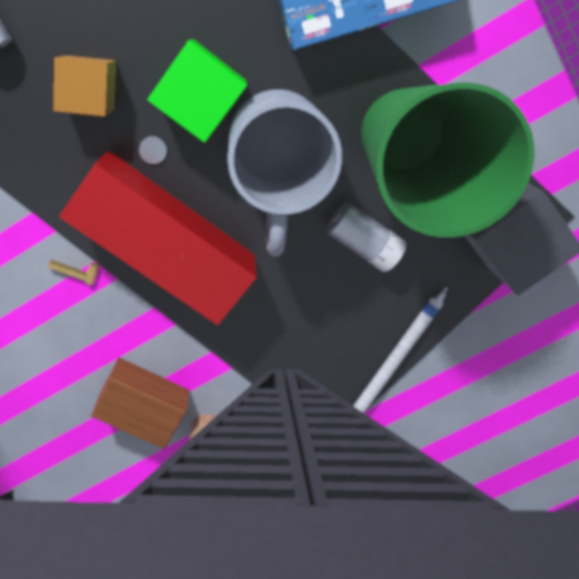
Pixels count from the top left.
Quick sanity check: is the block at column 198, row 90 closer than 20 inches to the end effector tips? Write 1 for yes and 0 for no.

1

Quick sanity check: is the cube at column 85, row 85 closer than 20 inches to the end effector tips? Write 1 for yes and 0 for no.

1

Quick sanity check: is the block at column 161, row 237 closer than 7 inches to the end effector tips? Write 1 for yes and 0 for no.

0

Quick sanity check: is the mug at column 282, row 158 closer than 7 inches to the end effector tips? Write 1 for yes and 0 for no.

0

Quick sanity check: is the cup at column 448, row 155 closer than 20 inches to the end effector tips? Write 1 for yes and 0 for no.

1

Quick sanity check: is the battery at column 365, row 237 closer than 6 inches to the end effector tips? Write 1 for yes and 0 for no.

0

